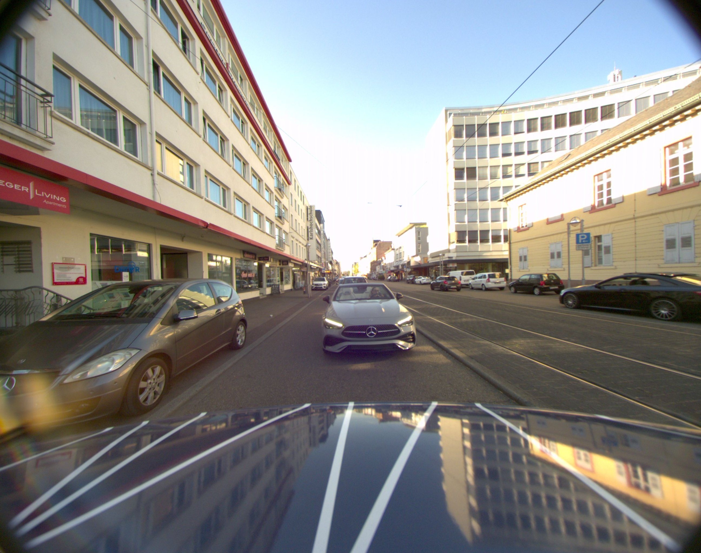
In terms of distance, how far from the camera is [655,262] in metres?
13.1

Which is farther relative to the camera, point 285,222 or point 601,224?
point 285,222

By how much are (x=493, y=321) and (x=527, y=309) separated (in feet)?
12.4

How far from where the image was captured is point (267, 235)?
20.6 meters

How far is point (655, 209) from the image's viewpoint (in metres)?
13.1

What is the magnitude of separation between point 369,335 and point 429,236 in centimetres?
4733

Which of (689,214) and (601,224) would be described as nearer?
(689,214)

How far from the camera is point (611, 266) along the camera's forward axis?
50.3ft

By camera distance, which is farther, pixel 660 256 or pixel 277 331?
pixel 660 256

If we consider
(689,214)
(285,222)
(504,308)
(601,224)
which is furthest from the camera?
(285,222)

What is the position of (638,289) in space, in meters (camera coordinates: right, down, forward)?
(9.68, 0.36, 8.31)

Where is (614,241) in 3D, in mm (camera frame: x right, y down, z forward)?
(16125, -2327, 15112)

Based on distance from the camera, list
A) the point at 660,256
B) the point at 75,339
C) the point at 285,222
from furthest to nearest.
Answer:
the point at 285,222 > the point at 660,256 > the point at 75,339

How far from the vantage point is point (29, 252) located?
518cm

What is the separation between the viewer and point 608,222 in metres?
15.4

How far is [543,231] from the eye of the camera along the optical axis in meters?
20.5

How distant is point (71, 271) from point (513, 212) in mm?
29544

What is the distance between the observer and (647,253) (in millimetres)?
13487

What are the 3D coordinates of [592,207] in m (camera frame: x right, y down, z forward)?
(16.01, -4.78, 16.40)

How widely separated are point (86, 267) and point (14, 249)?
1.14 metres

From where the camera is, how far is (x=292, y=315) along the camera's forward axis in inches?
434

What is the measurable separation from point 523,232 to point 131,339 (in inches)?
1088

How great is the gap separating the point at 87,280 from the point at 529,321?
12.5m
